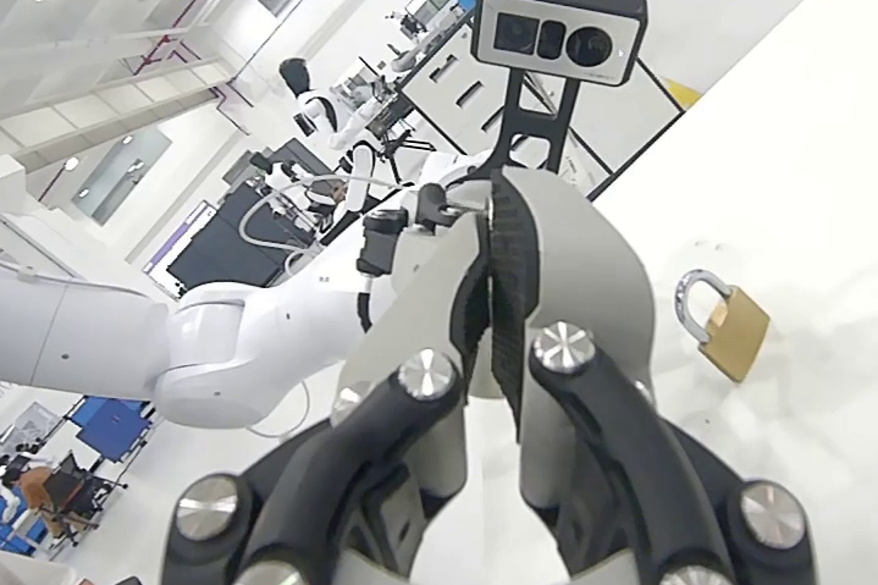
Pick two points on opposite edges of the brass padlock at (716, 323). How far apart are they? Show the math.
Actual span ~ 4.2 cm
Edge pixels: (697, 345), (745, 292)
Span in pixels = sqrt((745 - 697)**2 + (345 - 292)**2) = 72 px
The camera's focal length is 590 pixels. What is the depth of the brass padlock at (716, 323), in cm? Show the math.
Depth = focal length * actual span / span in pixels = 590 * 4.2 / 72 = 34.4 cm
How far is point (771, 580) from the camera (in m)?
0.063
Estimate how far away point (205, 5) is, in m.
5.768
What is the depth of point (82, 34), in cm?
500.3
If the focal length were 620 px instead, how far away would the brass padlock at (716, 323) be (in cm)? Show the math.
Depth = focal length * actual span / span in pixels = 620 * 4.2 / 72 = 36.2 cm
